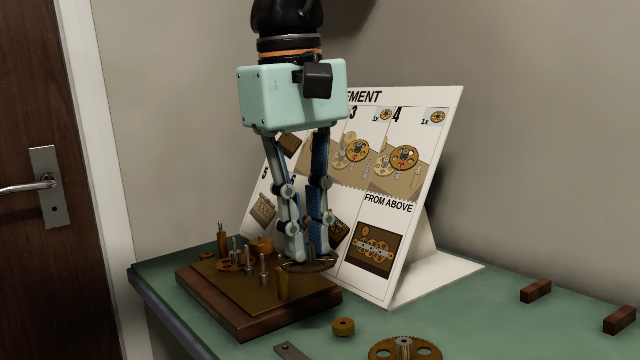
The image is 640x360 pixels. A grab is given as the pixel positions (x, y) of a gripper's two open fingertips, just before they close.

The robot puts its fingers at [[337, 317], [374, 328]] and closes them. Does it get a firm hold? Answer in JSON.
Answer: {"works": false, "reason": "misses"}

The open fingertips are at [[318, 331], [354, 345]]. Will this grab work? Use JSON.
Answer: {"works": false, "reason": "slips"}

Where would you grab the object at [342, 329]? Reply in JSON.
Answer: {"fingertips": [[322, 333], [364, 330]]}

